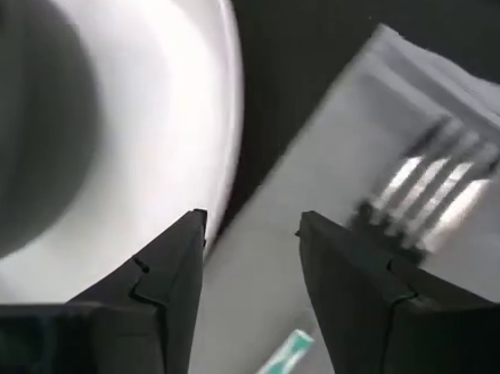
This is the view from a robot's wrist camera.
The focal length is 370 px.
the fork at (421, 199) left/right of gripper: right
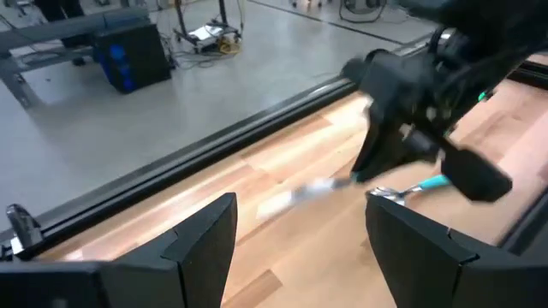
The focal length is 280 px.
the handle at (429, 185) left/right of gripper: right
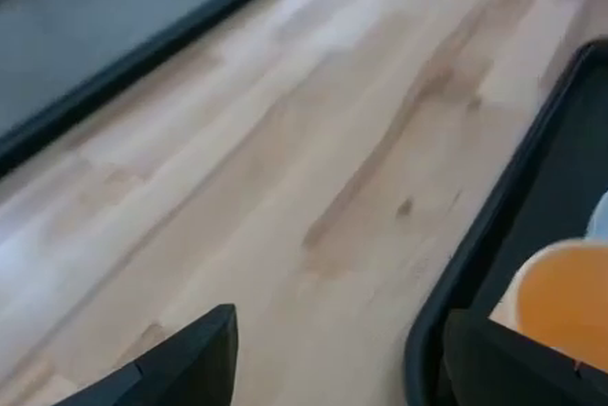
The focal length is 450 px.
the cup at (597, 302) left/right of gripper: right
